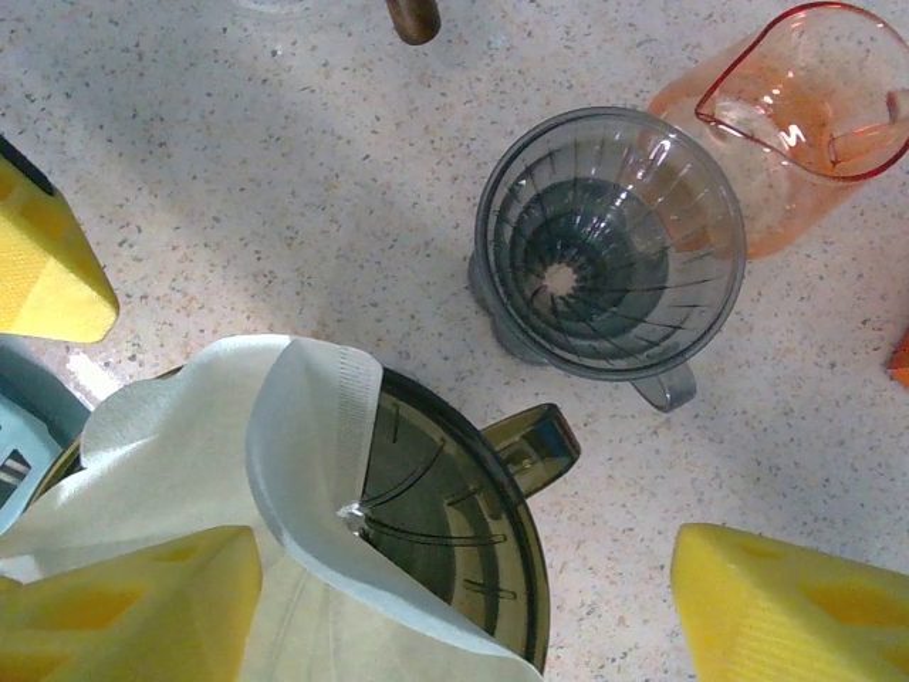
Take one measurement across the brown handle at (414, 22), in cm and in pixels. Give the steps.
Actual size ~ 2.1 cm
Endpoints: (394, 22), (439, 22)
Apparent size = 439 - 394 = 45 px
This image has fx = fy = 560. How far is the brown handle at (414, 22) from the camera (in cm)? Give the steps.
Depth = focal length * actual size / apparent size = 560 * 2.1 / 45 = 26.1 cm
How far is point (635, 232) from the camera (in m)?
0.252
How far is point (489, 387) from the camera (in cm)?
28.7
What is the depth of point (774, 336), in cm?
30.0
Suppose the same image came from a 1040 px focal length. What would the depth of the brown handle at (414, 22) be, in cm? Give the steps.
Depth = focal length * actual size / apparent size = 1040 * 2.1 / 45 = 48.5 cm
